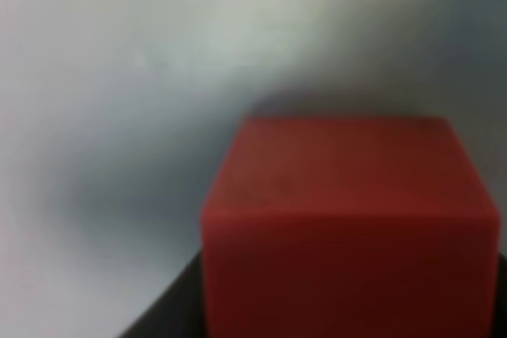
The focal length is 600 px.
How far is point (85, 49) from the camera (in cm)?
12.3
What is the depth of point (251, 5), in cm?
11.8
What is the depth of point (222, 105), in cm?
12.5
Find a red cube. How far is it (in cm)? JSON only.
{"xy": [348, 219], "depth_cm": 8.9}
